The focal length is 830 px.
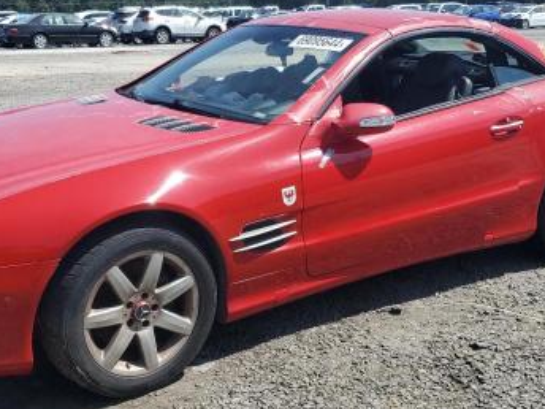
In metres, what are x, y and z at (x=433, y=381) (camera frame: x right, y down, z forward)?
(0.69, 0.76, 3.57)

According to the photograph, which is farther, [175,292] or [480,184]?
[480,184]

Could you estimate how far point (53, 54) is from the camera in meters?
26.4

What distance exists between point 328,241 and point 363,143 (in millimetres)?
501

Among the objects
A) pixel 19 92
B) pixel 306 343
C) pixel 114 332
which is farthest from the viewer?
pixel 19 92

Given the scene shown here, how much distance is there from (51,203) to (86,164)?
29 centimetres

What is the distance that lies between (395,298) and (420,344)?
0.59 m

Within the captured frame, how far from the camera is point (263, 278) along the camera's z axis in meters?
3.70

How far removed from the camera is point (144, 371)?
3388 mm

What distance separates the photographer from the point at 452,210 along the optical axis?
4.36 m

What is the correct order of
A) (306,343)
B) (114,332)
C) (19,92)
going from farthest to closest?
1. (19,92)
2. (306,343)
3. (114,332)

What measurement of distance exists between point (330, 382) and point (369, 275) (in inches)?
30.3

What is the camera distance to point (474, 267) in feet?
16.5

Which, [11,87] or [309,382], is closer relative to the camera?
[309,382]

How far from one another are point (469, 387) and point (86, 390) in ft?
5.25

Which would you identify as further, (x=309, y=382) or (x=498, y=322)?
(x=498, y=322)

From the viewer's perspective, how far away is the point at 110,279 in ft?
10.6

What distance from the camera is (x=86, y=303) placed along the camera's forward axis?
316cm

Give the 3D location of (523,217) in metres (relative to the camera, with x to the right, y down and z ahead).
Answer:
(1.43, 0.08, 4.76)

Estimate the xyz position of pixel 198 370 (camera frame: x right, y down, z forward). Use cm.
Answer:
(-33, 74, 368)

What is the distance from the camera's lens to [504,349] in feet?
12.7

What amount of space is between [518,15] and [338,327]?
49.9m

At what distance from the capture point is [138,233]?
3244 millimetres
